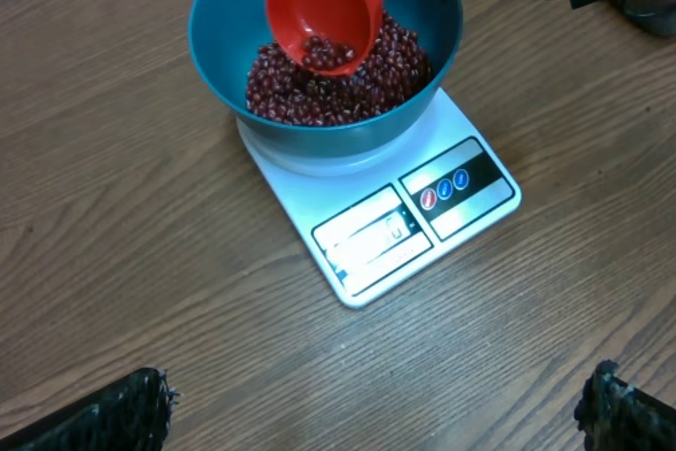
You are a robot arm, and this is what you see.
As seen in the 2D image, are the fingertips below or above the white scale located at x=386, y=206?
In the 2D image, the fingertips are below the white scale located at x=386, y=206.
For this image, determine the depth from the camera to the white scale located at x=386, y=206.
I'd estimate 30.9 centimetres.
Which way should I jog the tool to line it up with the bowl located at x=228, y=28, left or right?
Easy: left.
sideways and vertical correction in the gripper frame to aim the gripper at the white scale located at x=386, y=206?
In the end effector's frame, pointing the fingers straight at the white scale located at x=386, y=206 calls for a shift of 0.3 centimetres right and 4.1 centimetres down.
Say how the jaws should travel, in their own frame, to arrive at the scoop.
The scoop is 2.3 centimetres left, 7.7 centimetres up and 21.8 centimetres forward.
